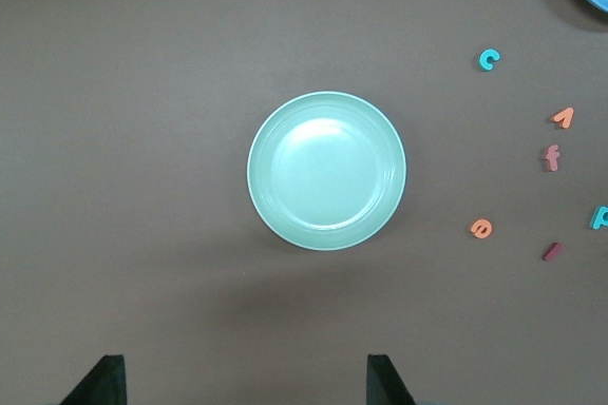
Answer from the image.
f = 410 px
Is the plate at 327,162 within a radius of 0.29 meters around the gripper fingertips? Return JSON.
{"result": false}
